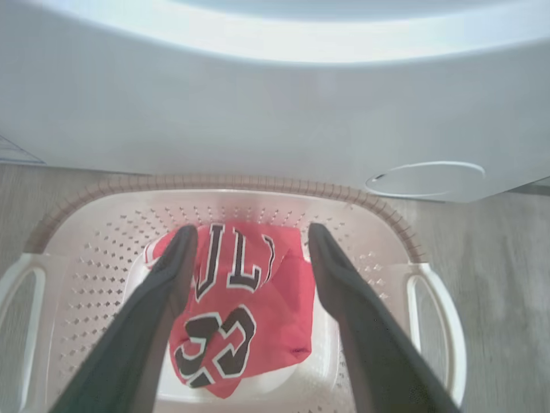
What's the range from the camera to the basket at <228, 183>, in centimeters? 23.6 centimeters
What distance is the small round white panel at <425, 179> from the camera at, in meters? 0.341 meters
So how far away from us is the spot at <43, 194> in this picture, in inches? 14.4 inches
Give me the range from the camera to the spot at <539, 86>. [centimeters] 18.1 centimeters
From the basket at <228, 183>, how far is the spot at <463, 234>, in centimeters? 38.0 centimeters
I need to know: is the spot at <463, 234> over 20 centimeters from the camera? yes
